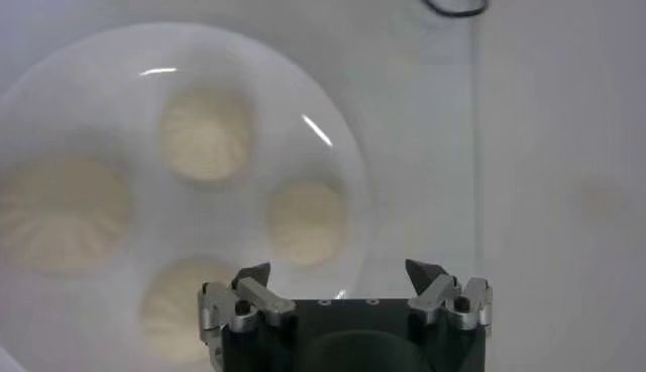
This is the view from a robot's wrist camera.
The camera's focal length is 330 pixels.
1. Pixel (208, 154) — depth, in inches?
approx. 11.8in
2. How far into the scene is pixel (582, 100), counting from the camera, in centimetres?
approx. 36.5cm
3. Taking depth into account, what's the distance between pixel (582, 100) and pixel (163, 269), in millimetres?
approx. 463mm
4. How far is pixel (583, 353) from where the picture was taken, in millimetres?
approx. 361mm
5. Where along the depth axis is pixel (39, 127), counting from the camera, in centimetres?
approx. 23.5cm
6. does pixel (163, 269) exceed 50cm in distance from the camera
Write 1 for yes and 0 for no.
0
